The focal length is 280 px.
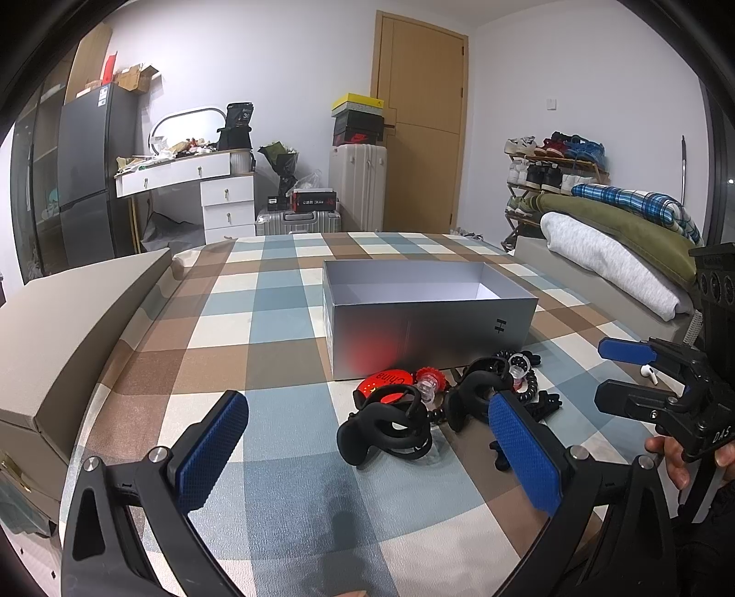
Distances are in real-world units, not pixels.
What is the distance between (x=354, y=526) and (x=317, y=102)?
89.16 inches

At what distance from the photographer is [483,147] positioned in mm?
1920

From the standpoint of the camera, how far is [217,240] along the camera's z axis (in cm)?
155.3

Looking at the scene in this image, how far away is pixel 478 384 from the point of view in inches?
6.24

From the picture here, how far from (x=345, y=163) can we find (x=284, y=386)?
64.31 inches

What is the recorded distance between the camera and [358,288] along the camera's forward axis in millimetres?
279

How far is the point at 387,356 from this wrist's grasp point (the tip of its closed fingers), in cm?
7.7

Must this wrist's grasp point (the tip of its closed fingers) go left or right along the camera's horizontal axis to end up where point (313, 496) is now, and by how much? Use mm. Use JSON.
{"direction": "left", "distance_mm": 28}

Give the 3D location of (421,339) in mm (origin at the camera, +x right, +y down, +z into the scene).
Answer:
(40, 19, 206)

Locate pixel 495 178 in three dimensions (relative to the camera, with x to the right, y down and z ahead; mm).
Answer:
(1013, -1064, 1884)

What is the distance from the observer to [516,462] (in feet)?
0.248

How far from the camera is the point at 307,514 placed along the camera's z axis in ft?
0.381

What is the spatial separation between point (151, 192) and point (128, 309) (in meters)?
2.119

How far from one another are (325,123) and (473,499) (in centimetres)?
222.4

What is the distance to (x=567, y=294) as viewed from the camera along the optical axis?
1.368 feet

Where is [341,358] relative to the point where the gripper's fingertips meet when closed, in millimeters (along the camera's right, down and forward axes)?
(-18, -3, 67)

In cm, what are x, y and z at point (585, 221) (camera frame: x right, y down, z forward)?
(39.2, -16.7, 37.8)

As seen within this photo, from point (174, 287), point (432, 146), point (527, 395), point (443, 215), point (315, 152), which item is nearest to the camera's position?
point (527, 395)

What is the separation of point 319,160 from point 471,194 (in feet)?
4.292

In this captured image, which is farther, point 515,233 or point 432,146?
point 432,146

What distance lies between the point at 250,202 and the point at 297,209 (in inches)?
13.87

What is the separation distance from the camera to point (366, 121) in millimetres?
1531

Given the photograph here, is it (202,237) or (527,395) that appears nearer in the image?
(527,395)

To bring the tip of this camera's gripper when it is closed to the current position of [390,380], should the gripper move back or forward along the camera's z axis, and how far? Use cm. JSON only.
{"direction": "forward", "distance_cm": 6.4}

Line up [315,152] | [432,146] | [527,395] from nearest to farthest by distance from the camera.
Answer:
[527,395] → [315,152] → [432,146]

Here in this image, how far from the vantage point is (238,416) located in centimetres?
9.6

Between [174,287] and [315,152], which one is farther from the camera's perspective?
[315,152]
